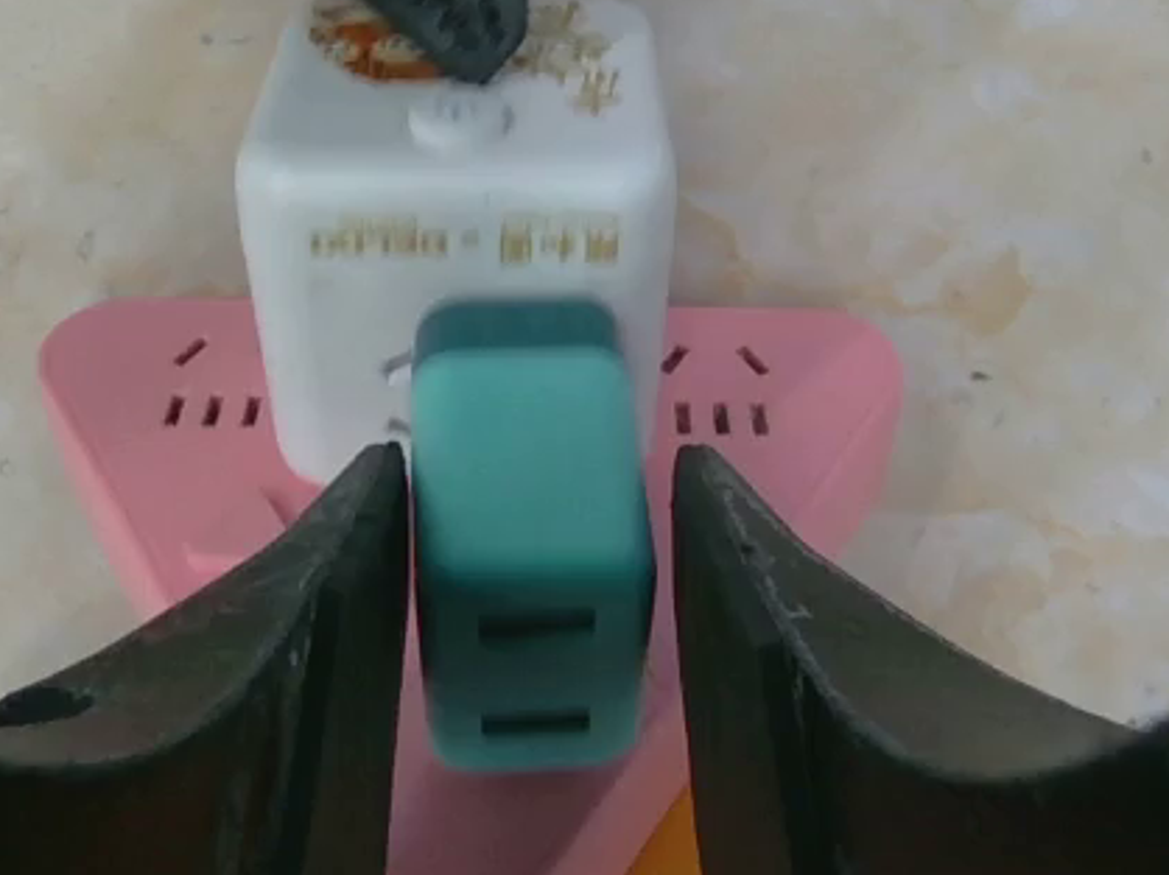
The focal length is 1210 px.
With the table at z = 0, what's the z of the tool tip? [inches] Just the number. 3.6
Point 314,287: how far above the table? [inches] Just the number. 3.5
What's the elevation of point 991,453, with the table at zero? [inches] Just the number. 0.0
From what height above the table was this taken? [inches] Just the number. 9.5
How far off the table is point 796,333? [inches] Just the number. 1.4
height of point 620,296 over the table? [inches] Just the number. 3.5
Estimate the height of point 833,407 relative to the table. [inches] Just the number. 1.7
